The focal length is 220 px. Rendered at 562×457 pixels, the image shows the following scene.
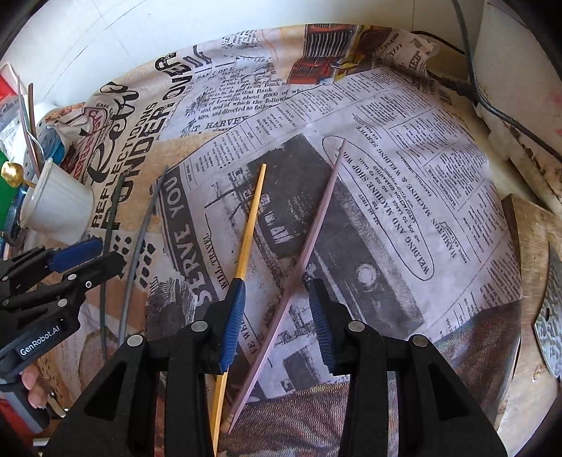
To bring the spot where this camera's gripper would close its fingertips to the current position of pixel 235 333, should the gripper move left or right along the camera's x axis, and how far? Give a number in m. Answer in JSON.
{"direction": "left", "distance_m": 0.018}

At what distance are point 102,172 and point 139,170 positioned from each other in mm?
98

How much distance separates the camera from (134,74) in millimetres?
225

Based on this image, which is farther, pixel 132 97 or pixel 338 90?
pixel 132 97

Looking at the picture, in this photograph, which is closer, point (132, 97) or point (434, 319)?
point (434, 319)

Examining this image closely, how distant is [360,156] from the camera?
151 millimetres

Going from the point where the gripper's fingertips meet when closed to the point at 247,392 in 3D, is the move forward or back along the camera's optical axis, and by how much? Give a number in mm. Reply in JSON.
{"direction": "back", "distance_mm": 18}

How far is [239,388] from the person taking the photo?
0.113 meters

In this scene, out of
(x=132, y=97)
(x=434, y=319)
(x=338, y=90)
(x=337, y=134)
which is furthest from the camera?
(x=132, y=97)

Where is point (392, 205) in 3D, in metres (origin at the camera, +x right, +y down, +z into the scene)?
(0.081, -0.018, 0.133)

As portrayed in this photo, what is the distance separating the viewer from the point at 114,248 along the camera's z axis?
0.570 ft

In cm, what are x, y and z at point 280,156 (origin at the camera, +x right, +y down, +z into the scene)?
(0.4, -5.9, 16.4)

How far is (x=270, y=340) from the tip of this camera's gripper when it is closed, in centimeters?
3.1

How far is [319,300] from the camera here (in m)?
0.097

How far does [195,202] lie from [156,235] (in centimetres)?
4.6

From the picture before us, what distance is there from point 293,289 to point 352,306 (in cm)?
3.8

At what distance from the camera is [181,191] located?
0.572 feet

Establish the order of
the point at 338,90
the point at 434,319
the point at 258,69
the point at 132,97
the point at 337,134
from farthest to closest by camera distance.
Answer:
the point at 132,97 > the point at 258,69 > the point at 338,90 > the point at 337,134 > the point at 434,319

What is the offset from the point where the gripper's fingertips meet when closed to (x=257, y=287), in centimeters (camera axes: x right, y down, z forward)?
(-1.2, -0.2, 0.5)

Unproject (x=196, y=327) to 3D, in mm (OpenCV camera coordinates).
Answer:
(-31, 38, 77)

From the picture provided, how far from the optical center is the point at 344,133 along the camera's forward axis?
0.161 m

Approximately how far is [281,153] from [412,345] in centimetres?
15.5

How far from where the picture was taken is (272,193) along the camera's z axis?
0.153 m

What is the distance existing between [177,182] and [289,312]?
14.4 cm

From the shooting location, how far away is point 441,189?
0.129 metres

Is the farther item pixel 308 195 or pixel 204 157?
pixel 204 157

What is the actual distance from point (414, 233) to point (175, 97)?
1.093 feet
